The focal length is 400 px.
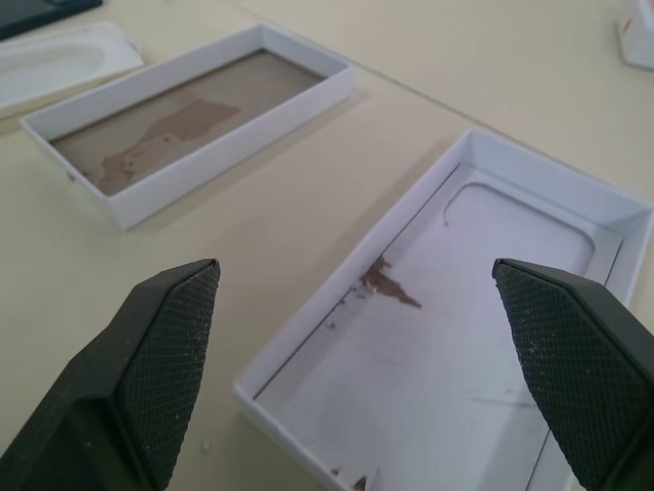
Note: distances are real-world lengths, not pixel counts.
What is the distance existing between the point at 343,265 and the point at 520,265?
8.8 centimetres

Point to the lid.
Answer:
(480, 339)

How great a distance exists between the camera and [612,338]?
0.208 feet

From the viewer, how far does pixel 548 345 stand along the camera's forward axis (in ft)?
0.26

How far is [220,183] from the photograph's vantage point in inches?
8.89

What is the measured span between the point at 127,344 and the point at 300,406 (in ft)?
0.33

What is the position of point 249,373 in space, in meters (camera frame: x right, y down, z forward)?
(-0.026, 0.046, 0.145)

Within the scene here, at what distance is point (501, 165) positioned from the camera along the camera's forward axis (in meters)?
0.23

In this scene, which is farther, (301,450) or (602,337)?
(301,450)

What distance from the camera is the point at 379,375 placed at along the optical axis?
158 mm

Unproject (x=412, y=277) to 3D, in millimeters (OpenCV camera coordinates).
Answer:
(42, 15, 187)

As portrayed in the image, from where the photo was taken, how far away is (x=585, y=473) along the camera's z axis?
0.07 m

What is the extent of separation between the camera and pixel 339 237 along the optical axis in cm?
20.4

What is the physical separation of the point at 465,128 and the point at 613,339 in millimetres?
228

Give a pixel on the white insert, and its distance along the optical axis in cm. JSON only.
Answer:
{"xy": [56, 60], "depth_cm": 30.7}

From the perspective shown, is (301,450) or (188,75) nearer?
(301,450)

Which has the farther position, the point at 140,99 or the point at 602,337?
the point at 140,99

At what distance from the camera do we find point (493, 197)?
22.3cm
